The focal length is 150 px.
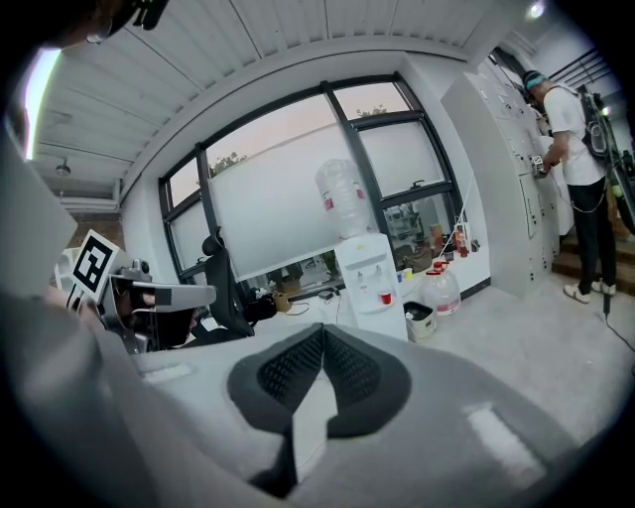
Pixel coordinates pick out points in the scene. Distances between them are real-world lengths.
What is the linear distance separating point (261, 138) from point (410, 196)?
1.702 meters

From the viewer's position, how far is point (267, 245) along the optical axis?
152.7 centimetres

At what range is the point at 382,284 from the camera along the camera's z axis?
845 millimetres

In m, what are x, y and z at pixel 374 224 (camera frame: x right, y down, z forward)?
(0.511, -0.249, 1.360)

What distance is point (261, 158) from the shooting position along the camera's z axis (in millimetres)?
1411

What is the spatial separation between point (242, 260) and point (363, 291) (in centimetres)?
135.3

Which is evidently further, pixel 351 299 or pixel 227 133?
pixel 227 133

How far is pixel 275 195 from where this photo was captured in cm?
144.4

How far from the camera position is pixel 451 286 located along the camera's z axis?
2.712 ft

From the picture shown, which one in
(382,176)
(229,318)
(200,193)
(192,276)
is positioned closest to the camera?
(229,318)

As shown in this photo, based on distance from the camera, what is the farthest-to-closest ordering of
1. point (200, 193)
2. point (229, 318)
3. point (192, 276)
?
1. point (192, 276)
2. point (200, 193)
3. point (229, 318)

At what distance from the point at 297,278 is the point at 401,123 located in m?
2.049

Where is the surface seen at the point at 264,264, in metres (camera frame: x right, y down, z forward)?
(-0.604, 0.144, 1.562)

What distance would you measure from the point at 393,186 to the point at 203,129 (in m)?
2.247

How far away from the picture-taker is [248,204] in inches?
58.54

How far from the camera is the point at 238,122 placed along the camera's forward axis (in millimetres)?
1349

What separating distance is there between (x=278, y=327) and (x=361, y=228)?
100.6 centimetres

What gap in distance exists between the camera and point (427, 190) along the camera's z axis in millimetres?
1249

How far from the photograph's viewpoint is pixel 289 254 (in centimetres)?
152.2

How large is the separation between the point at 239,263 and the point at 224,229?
0.432 meters

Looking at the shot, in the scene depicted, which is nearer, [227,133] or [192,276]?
[227,133]

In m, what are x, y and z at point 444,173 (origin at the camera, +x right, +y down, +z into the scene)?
(1.300, -0.821, 1.212)
